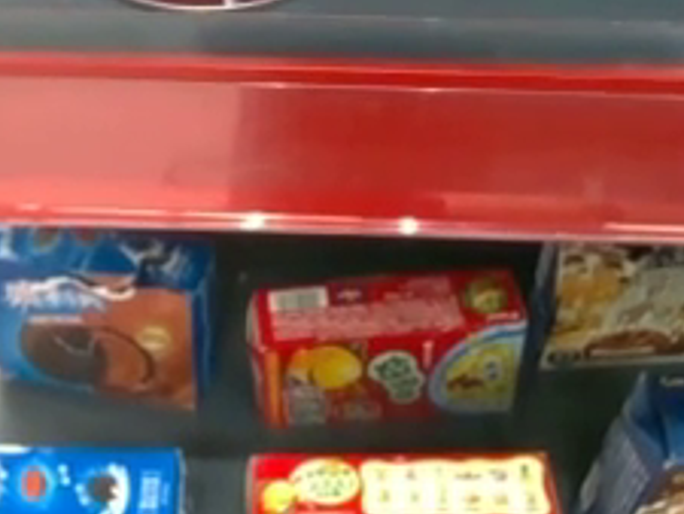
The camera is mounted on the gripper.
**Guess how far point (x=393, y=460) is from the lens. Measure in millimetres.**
477 millimetres

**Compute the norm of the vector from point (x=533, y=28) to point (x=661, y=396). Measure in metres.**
0.260 metres

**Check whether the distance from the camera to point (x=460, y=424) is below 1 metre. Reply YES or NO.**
YES

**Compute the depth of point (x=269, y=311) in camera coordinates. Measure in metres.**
0.511 metres

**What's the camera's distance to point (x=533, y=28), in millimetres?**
211 millimetres

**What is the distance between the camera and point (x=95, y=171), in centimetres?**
21.6 centimetres

